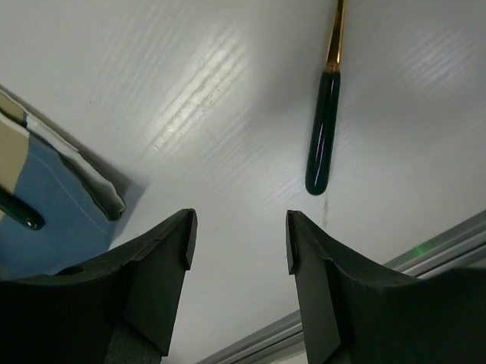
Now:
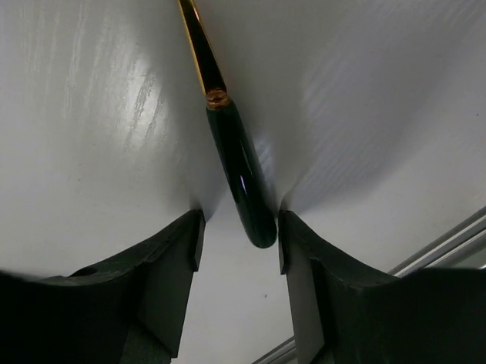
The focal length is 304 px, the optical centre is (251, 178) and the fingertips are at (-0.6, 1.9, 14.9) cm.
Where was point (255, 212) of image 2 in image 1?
[321, 158]
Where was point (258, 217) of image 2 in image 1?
[321, 163]
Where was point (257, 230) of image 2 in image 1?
[318, 175]
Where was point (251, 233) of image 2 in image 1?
[310, 176]
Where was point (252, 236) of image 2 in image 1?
[309, 181]
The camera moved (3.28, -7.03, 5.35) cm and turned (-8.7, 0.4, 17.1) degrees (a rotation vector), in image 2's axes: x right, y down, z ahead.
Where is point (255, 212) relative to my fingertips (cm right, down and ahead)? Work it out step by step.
Match in image 1: (321, 158)
Lens distortion: small
Corrected for the turn = (321, 158) rotated by (8.7, -0.4, -17.1) degrees = (304, 91)
Parallax in y = 91 - 212 = -121 px
Pixels from centre = 91 - 178 = -87 px
Depth = (focal length * move down - pixels from centre * move ahead) / parallax = (304 * (-7.03) - (-87) * 5.35) / (-121) = (-2137.12 - (-465.45)) / (-121) = -1671.67 / (-121) = 13.8 cm
Right of the camera = (x - centre x) * depth / focal length = (255 - 251) * 13.8 / 304 = 0.2 cm
Down from the camera = (y - centre y) * depth / focal length = (212 - 178) * 13.8 / 304 = 1.5 cm
From the fingertips = (right, down, depth) - fingertips = (0.2, 1.5, 13.8) - (-0.6, 1.9, 14.9) = (0.8, -0.4, -1.1) cm
Would closing now pinch that exact spot? yes
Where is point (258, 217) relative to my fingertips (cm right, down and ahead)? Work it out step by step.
Match in image 1: (321, 163)
Lens distortion: small
Corrected for the turn = (321, 163) rotated by (8.7, -0.4, -17.1) degrees = (306, 96)
Parallax in y = 96 - 217 = -121 px
Pixels from centre = 96 - 178 = -82 px
Depth = (focal length * move down - pixels from centre * move ahead) / parallax = (304 * (-7.03) - (-82) * 5.35) / (-121) = (-2137.12 - (-438.7)) / (-121) = -1698.42 / (-121) = 14.0 cm
Right of the camera = (x - centre x) * depth / focal length = (258 - 251) * 14.0 / 304 = 0.3 cm
Down from the camera = (y - centre y) * depth / focal length = (217 - 178) * 14.0 / 304 = 1.8 cm
From the fingertips = (right, down, depth) - fingertips = (0.3, 1.8, 14.0) - (-0.6, 1.9, 14.9) = (0.9, -0.1, -0.9) cm
Would closing now pinch that exact spot? yes
